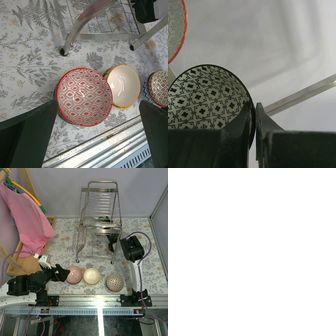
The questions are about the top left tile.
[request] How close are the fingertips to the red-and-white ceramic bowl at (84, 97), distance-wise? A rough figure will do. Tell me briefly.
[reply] 7 inches away.
